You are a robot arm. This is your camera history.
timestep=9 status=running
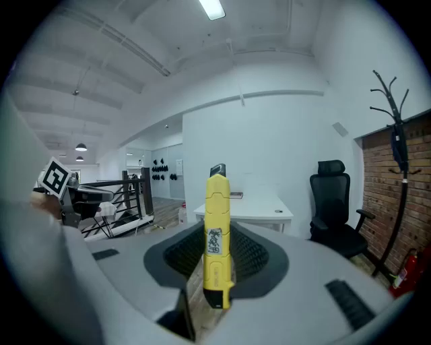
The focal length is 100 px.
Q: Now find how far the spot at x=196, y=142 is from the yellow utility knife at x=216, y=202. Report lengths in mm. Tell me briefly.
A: Roughly 1573 mm in a straight line.
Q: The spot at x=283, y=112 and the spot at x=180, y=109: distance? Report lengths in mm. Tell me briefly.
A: That's roughly 1668 mm.
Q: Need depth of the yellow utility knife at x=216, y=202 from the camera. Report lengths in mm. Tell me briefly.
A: The depth is 108 mm.
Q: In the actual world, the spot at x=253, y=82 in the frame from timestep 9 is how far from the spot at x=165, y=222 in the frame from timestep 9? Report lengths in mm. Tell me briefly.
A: About 3238 mm apart.
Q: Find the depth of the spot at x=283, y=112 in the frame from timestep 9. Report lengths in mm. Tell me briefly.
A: The depth is 1102 mm.
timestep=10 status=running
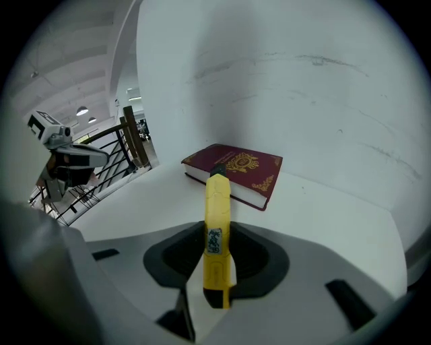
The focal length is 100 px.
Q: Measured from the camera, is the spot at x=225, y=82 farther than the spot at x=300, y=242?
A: yes
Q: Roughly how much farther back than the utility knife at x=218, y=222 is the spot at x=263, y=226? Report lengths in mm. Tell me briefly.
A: By about 48 mm.
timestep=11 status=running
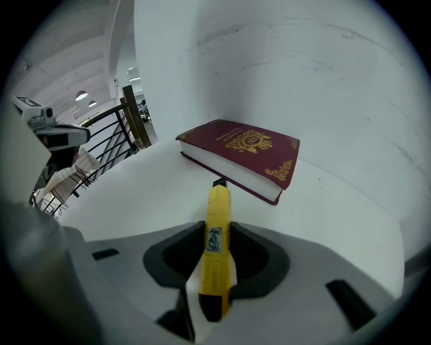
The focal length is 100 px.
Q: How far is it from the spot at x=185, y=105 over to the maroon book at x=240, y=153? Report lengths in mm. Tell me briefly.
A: Just about 355 mm.
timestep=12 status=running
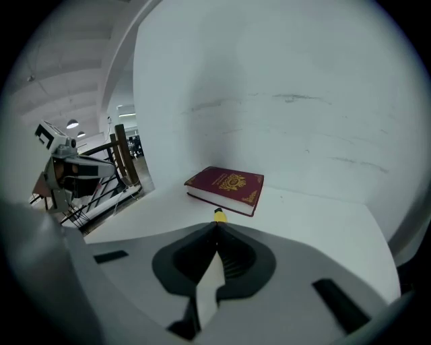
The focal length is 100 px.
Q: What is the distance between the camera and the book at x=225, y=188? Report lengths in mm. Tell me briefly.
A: Approximately 277 mm.
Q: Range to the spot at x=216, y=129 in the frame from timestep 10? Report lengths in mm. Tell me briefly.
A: 334 mm.
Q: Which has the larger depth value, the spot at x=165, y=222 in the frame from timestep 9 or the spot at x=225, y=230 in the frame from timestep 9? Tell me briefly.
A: The spot at x=165, y=222 in the frame from timestep 9 sits farther back.
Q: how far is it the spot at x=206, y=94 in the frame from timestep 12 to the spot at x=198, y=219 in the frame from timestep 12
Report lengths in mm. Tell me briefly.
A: Around 416 mm, point to point.
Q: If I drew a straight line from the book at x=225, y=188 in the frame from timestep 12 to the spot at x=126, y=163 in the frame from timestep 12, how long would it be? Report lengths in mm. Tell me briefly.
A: Best guess: 2104 mm.
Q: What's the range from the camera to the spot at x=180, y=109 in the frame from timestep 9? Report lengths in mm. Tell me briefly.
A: It's about 1618 mm away.
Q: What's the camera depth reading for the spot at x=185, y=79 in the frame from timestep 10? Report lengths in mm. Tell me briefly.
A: About 300 mm from the camera.
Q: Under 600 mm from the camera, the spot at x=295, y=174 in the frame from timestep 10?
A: yes
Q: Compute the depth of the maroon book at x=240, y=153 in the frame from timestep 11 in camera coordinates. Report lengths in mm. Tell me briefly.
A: Roughly 147 mm.
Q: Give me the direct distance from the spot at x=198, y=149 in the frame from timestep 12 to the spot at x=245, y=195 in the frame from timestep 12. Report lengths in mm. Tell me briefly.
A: Around 293 mm.
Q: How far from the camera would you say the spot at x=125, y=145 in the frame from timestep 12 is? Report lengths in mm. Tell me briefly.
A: Around 1426 mm.
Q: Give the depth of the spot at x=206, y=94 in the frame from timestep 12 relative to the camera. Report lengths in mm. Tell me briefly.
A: 320 mm, roughly.
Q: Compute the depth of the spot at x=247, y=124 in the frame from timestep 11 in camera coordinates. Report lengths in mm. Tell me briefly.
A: It's about 247 mm away.
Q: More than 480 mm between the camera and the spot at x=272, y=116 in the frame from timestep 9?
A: yes
